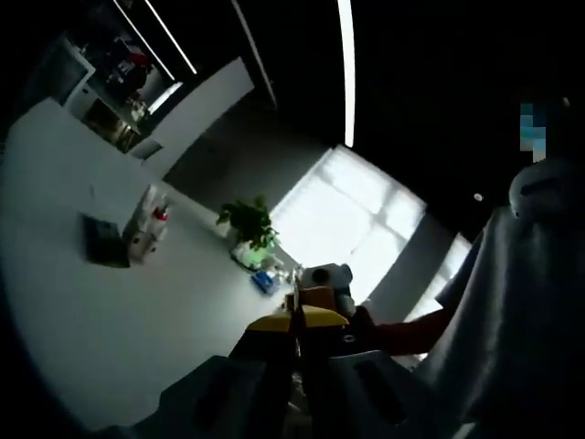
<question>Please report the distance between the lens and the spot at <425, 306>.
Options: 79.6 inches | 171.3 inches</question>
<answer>79.6 inches</answer>
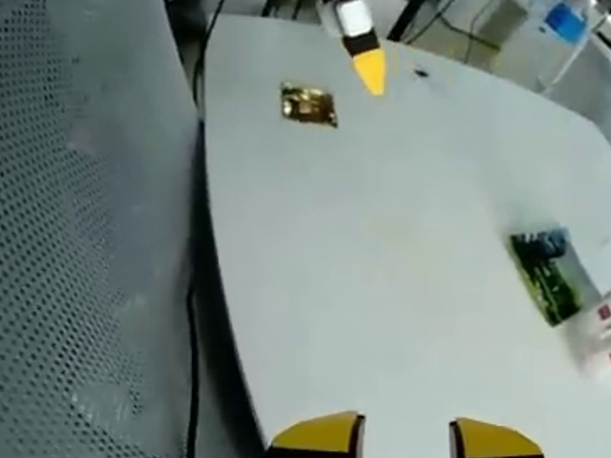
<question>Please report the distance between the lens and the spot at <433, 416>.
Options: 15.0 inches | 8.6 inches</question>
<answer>8.6 inches</answer>
